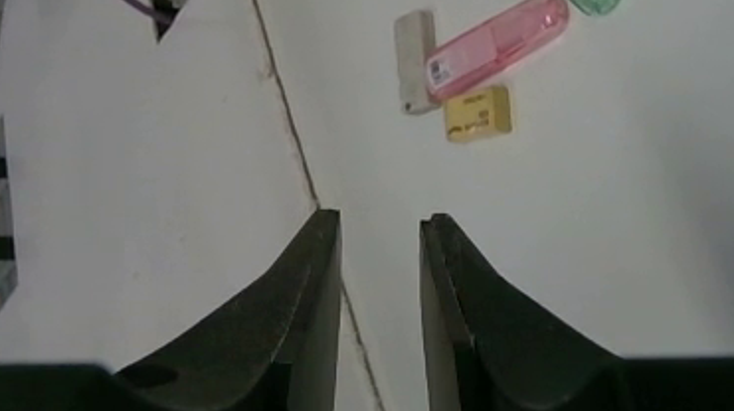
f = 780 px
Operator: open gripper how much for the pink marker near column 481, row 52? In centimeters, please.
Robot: About 2.6 centimeters across.
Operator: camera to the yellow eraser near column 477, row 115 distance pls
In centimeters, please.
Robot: 38.1 centimeters from the camera.
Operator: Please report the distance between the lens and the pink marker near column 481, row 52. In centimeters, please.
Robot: About 38.3 centimeters.
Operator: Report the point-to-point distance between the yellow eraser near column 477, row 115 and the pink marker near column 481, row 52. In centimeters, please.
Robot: About 3.1 centimeters, straight-line.
